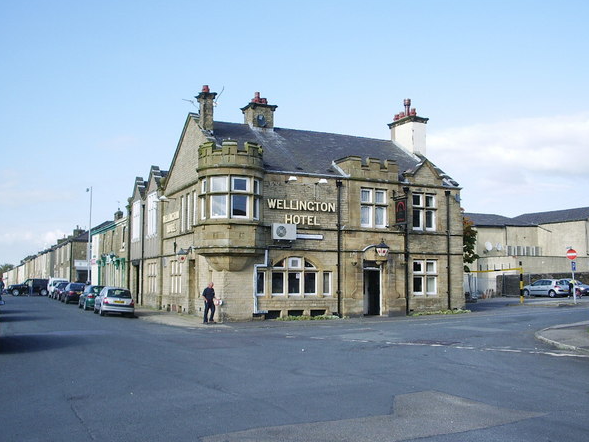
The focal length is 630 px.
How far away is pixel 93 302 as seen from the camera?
1540 inches

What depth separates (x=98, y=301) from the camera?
1380 inches

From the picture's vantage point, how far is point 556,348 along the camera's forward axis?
17.7 meters

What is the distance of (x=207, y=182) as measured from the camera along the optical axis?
94.7ft

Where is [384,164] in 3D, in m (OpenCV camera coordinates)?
(4.74, -2.98, 33.22)

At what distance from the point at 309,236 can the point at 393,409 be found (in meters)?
21.2

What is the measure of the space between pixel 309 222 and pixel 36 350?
638 inches

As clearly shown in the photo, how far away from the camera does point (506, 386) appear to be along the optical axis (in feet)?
37.4

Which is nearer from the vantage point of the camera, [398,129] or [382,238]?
[382,238]

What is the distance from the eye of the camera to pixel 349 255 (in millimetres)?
31458

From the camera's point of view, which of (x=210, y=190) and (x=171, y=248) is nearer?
(x=210, y=190)

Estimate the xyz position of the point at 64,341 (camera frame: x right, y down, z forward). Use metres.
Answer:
(-6.88, 3.60, 18.81)

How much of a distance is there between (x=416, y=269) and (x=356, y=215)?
16.1ft

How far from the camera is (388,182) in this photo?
32.8m

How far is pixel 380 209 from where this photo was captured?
108ft

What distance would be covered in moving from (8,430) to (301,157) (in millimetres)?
25664

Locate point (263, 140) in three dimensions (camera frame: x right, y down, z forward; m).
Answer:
(-1.64, -4.26, 33.38)

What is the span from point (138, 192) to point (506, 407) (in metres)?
38.3

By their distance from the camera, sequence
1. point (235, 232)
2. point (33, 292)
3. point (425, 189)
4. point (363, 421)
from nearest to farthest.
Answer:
point (363, 421)
point (235, 232)
point (425, 189)
point (33, 292)

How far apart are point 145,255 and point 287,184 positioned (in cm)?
1539

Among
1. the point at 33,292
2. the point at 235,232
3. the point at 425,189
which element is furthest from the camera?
the point at 33,292

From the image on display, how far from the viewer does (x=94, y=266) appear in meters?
66.6

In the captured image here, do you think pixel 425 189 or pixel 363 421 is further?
pixel 425 189
